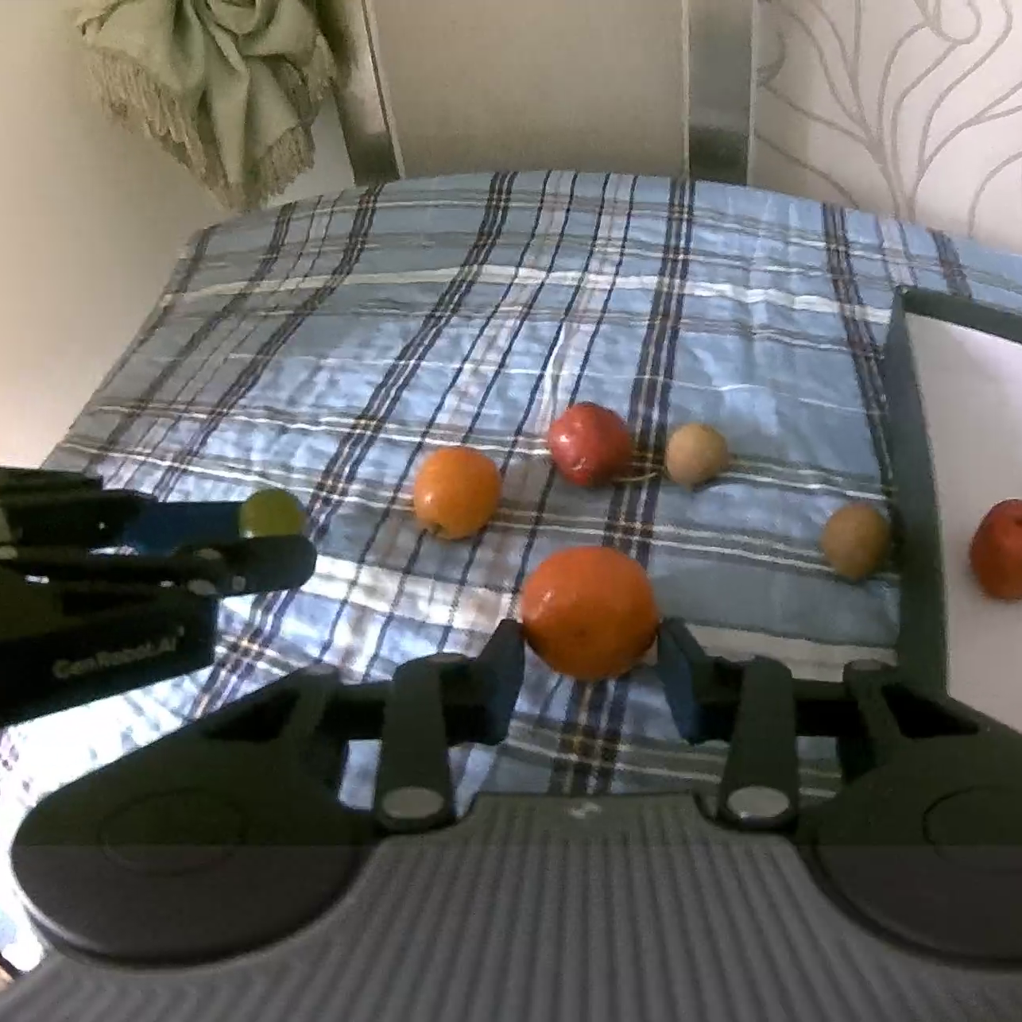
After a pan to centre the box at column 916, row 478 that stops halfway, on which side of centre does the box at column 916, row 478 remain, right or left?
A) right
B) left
A) right
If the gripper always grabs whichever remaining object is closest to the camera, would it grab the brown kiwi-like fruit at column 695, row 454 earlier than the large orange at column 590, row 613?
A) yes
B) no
B) no
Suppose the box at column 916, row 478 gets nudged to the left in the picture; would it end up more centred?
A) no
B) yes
B) yes
